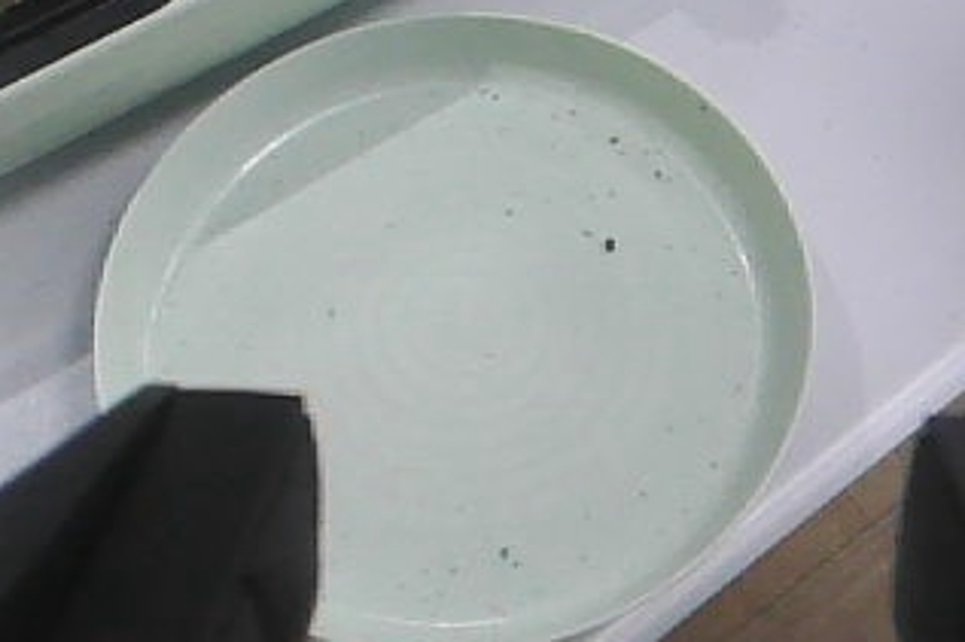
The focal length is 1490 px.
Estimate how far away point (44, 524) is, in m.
0.090
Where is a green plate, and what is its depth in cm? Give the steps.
Pixel: (458, 324)
Edges: (244, 79), (695, 562)
Size in the image = sqrt((695 - 244)**2 + (562 - 79)**2) = 661 px
Physical size ~ 18.2 cm
Depth = focal length * physical size / size in the image = 1490 * 18.2 / 661 = 41.0 cm
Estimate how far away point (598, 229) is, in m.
0.419
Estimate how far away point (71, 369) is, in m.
0.396
